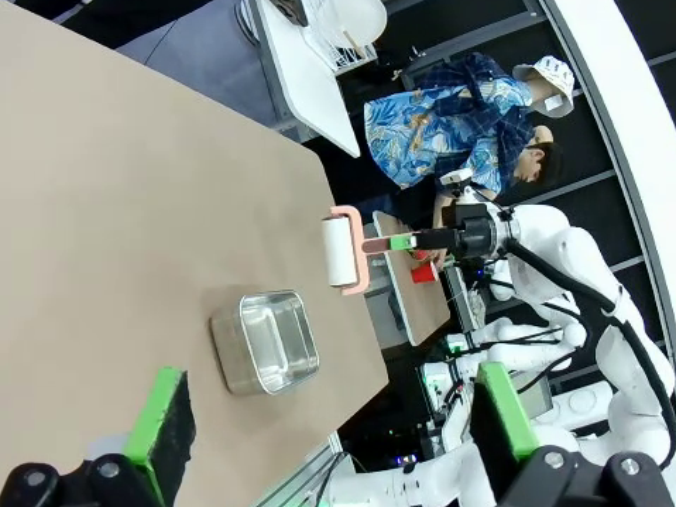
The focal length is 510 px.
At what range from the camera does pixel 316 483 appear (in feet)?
3.307

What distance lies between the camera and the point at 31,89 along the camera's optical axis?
0.438m

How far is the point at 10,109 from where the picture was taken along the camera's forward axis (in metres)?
0.405

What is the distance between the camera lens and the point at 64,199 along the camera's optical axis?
450 mm

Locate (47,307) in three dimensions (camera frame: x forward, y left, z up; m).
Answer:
(0.394, 0.251, -0.048)

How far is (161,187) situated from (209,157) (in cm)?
15.1

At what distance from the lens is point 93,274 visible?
46.1cm

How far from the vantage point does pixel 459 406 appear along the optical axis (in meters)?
2.283

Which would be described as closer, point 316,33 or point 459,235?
point 459,235

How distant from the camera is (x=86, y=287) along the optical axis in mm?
448

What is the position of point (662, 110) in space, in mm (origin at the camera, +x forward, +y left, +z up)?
(3564, -2712, 1156)

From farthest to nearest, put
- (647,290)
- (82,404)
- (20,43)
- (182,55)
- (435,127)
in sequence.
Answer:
(647,290)
(182,55)
(435,127)
(20,43)
(82,404)

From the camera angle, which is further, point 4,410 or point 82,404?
point 82,404

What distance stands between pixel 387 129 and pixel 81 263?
1676mm

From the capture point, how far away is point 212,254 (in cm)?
67.3

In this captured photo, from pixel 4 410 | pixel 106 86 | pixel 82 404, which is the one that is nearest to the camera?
pixel 4 410

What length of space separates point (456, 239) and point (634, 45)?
13.326 feet

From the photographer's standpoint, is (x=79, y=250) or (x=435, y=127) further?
(x=435, y=127)

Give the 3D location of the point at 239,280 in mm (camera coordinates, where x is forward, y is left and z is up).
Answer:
(718, 140, -38)

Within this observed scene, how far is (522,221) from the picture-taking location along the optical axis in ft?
2.689

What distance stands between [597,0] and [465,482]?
4.326 metres

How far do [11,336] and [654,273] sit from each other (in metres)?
4.490

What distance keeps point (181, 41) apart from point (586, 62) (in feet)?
10.645
